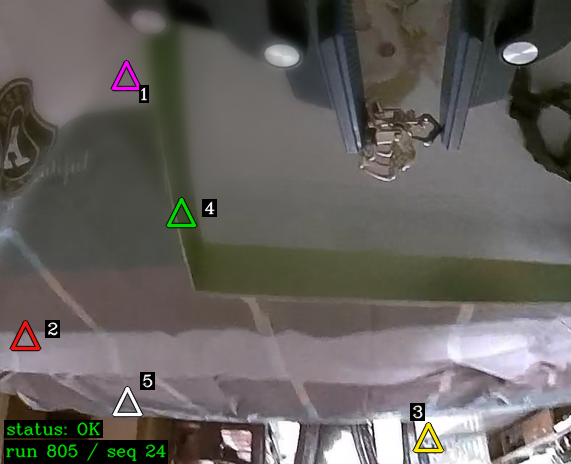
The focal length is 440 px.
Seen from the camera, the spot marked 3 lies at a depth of 4121 mm.
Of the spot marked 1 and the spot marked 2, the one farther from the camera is the spot marked 2.
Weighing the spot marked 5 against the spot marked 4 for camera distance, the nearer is the spot marked 4.
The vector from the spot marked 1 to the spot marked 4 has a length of 87 mm.
